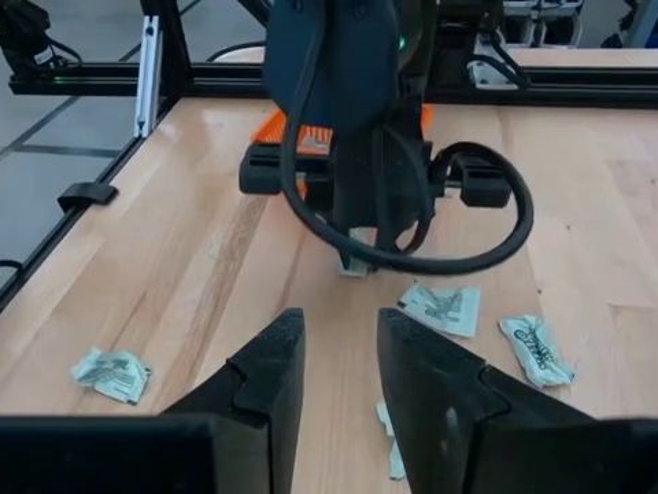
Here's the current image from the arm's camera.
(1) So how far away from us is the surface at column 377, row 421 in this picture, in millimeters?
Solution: 273 millimeters
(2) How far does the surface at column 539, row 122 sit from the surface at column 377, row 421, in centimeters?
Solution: 41.5 centimeters
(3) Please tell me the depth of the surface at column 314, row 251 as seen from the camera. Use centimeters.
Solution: 38.2 centimeters
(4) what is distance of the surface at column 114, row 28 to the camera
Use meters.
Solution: 3.197 meters
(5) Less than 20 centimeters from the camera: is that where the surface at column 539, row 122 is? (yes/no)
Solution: no
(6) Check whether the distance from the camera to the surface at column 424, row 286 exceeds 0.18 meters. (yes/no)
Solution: yes
